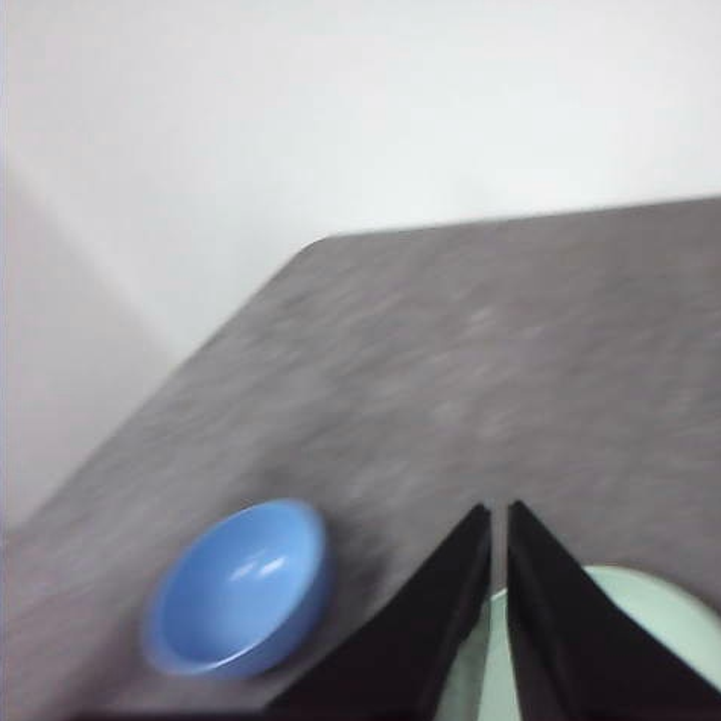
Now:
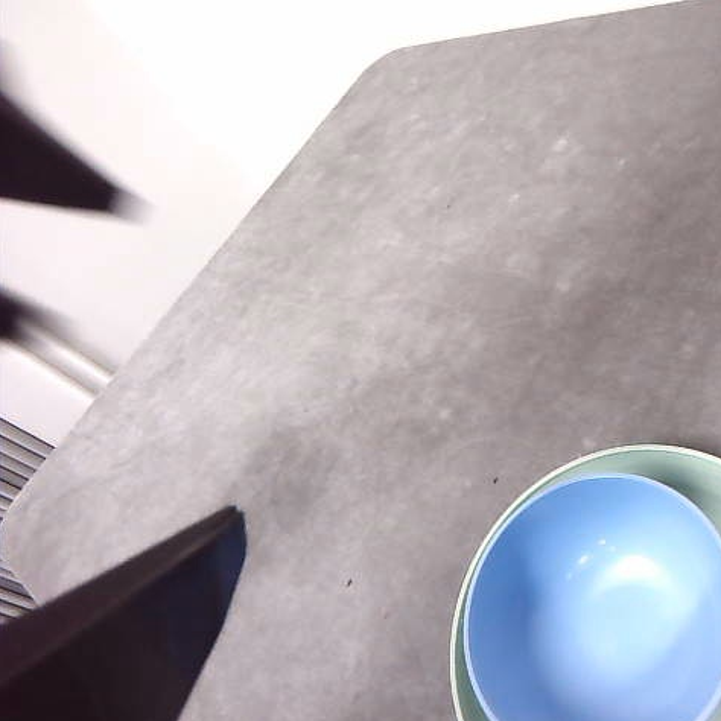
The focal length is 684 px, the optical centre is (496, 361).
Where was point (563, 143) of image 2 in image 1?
[485, 314]
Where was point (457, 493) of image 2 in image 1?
hidden
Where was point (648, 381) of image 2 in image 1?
[572, 511]
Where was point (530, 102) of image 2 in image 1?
[453, 281]
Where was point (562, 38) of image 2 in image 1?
[480, 234]
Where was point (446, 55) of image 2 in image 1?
[376, 243]
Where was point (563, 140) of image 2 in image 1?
[484, 312]
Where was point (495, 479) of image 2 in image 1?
hidden
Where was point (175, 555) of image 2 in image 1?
on the gripper
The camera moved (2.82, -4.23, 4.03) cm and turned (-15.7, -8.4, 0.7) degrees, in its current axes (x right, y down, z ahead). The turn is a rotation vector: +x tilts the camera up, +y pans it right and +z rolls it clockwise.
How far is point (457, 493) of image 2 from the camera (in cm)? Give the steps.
In image 1: hidden, so can't triangulate
Estimated depth: about 46.8 cm
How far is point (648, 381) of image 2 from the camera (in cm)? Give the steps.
In image 1: (572, 511)
Lens distortion: small
Corrected for the turn = (572, 511) rotated by (15.7, 8.4, -0.7) degrees = (674, 321)
Disparity in y = 321 - 381 = -60 px
Pixels from centre = 321 - 361 = -40 px
Depth = (focal length * move down - pixels from centre * move ahead) / disparity = (684 * (-4.23) - (-40) * 4.03) / (-60) = (-2893.32 - (-161.2)) / (-60) = -2732.12 / (-60) = 45.5 cm
